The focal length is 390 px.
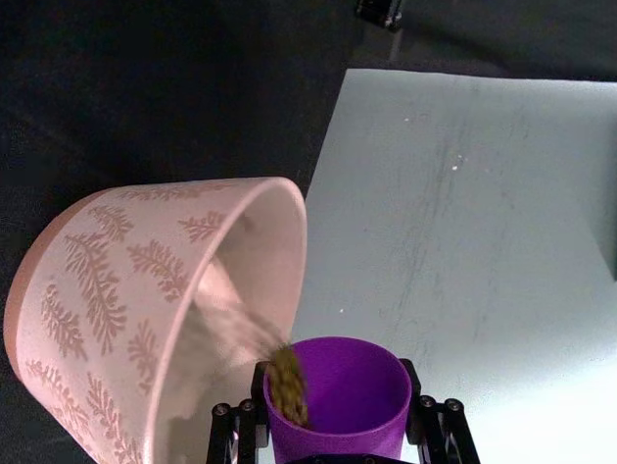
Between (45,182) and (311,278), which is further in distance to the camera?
(311,278)

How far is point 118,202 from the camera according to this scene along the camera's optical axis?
0.484ft

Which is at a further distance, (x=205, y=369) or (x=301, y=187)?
(x=301, y=187)

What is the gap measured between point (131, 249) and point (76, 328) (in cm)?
2.9

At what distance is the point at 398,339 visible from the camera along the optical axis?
27.42 inches

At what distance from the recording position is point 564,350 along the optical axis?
25.49 inches

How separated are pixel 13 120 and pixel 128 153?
0.055m

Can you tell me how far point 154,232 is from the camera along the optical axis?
124mm

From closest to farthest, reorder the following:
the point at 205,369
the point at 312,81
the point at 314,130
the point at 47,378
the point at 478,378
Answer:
the point at 47,378 < the point at 205,369 < the point at 312,81 < the point at 314,130 < the point at 478,378

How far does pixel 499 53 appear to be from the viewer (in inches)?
28.35

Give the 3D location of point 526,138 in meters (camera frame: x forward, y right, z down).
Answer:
(0.762, 0.432, -0.185)

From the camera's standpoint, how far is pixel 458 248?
28.46 inches

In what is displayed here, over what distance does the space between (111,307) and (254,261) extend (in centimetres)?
10.6

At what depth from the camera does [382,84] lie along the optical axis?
0.853 metres

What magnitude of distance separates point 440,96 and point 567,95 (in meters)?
0.246

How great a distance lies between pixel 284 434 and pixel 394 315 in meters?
0.610

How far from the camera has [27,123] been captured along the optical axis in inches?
5.25

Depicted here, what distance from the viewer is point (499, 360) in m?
0.659

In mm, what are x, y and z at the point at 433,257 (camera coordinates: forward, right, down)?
(726, 235, 48)

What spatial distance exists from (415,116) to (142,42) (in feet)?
2.388

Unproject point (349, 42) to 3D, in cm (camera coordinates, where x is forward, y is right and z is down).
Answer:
(47.9, 5.1, -23.6)

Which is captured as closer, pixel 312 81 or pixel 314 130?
pixel 312 81

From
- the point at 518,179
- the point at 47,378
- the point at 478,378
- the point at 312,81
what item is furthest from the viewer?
the point at 518,179
